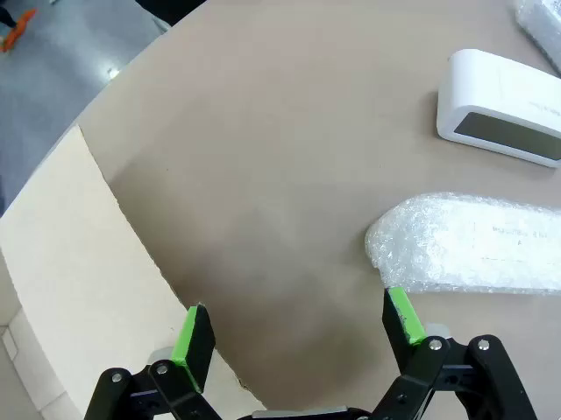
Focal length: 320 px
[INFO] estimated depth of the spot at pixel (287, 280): 24.4 cm
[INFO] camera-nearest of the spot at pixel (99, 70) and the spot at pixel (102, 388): the spot at pixel (102, 388)
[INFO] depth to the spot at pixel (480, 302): 21.2 cm
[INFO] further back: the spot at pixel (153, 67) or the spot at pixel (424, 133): the spot at pixel (153, 67)
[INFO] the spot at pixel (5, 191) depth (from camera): 149.6 cm
